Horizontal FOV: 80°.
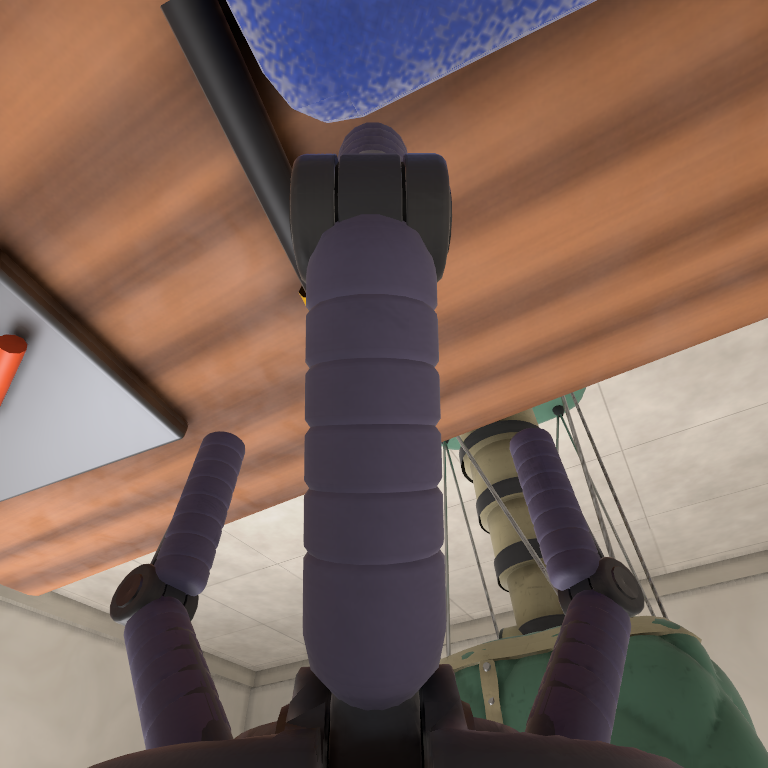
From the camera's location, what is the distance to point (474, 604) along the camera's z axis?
2.41 metres

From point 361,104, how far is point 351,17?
2.4 cm

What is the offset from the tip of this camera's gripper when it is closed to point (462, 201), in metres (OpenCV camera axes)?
(0.037, -0.077, 0.070)

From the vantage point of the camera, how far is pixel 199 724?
82 millimetres

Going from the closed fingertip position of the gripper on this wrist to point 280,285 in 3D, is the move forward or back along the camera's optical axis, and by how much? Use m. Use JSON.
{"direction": "forward", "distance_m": 0.096}

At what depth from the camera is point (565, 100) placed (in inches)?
7.00

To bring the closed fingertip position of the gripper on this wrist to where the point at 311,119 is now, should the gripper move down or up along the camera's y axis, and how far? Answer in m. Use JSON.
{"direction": "up", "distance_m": 0.100}

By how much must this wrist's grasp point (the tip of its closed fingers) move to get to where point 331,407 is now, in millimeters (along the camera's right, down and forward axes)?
(-3, 5, -91)

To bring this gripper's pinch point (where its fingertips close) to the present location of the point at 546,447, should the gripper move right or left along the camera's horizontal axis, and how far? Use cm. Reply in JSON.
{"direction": "right", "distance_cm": 5.2}

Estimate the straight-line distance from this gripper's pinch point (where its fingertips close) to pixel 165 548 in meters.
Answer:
0.07

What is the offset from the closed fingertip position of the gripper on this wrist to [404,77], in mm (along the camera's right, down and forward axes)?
(8, -88, 4)

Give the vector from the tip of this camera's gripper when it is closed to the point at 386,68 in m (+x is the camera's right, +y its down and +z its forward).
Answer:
(0.003, -0.087, -0.002)

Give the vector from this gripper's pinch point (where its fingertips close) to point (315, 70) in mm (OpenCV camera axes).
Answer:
(-17, -86, -2)

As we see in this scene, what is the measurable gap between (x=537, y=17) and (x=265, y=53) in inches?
3.06

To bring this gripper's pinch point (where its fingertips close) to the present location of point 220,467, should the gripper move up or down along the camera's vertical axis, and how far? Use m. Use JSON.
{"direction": "down", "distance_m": 0.028}

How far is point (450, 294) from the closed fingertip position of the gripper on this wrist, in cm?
11.6

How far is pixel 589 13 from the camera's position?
0.526ft

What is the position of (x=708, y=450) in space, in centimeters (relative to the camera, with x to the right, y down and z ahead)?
(112.3, 23.0, 158.9)

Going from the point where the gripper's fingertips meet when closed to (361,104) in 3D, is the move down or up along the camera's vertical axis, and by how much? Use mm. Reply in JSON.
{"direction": "up", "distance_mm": 83}

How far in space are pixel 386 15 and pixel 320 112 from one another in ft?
0.11
